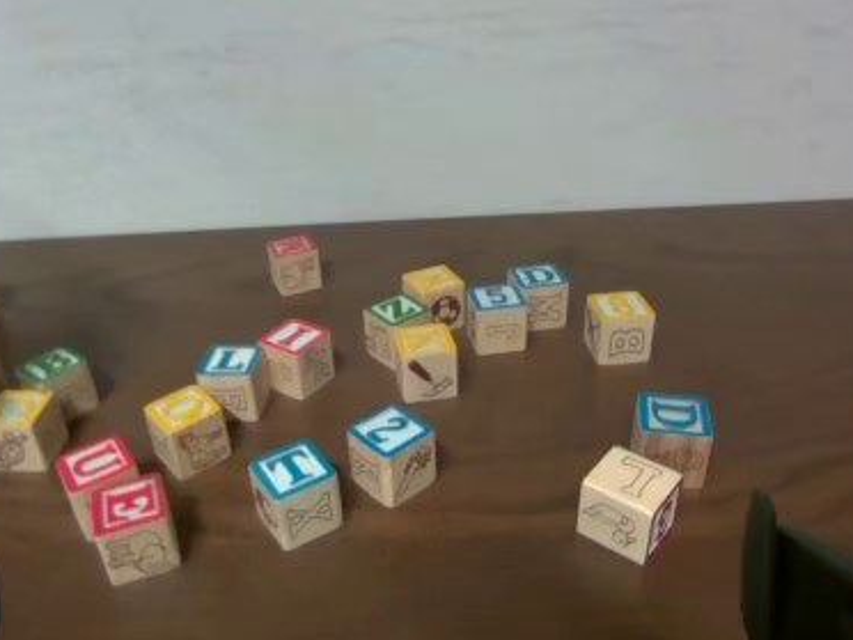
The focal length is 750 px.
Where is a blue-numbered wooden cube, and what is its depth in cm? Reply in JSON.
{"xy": [675, 416], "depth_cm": 33.2}
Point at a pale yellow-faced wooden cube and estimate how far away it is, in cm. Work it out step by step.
Position in the image: (184, 416)
Endpoints: (170, 395), (206, 467)
Size in pixels = √((206 − 170)² + (467 − 395)²) = 80 px
Real size ≈ 4.0 cm
Distance = focal length × real size ÷ size in pixels = 750 × 4.0 ÷ 80 = 37.5 cm
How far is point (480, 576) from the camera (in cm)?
30.3
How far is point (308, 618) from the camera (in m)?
0.293
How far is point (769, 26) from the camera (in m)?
0.535
